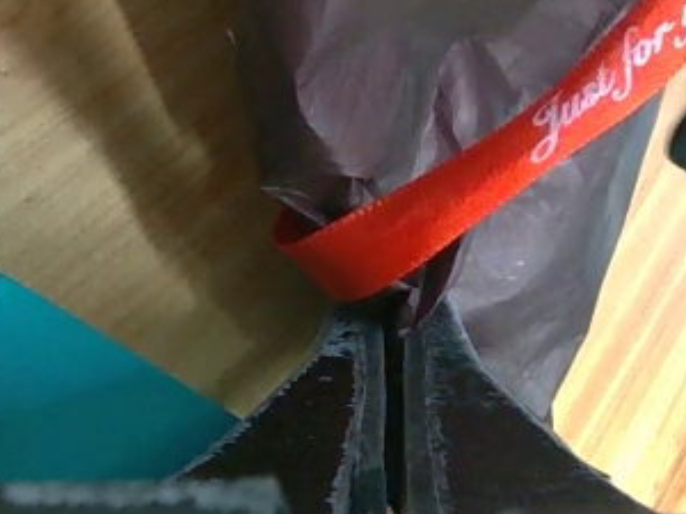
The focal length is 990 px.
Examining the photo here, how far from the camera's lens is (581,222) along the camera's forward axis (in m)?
0.16

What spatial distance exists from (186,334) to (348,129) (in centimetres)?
3.6

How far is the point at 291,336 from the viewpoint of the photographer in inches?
5.78

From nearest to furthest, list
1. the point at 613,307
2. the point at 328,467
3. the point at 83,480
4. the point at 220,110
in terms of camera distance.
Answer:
the point at 328,467 < the point at 83,480 < the point at 220,110 < the point at 613,307

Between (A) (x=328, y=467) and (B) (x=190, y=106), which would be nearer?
(A) (x=328, y=467)

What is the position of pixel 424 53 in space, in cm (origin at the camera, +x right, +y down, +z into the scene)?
(1.0, -2.5, 12.1)

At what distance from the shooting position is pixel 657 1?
106 mm

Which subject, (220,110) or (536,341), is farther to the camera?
(536,341)

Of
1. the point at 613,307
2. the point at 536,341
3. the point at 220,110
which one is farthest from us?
the point at 613,307

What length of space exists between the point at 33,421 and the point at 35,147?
3.0 cm

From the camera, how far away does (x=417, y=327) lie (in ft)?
0.40

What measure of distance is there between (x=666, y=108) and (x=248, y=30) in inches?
5.74

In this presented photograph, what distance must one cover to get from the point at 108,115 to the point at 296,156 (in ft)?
0.07

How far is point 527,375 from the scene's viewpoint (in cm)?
17.3

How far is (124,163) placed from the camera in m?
0.12

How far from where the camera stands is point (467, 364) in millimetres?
109

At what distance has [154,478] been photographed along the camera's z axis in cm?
11.5

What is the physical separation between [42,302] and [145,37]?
3.7 centimetres

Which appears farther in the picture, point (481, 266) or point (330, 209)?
point (481, 266)

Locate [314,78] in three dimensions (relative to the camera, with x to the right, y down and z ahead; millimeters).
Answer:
(-3, -21, 113)

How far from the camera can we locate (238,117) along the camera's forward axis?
0.436 feet

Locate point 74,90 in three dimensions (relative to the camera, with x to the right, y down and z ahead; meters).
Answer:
(-0.031, -0.019, 0.114)

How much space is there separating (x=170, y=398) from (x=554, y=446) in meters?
0.05
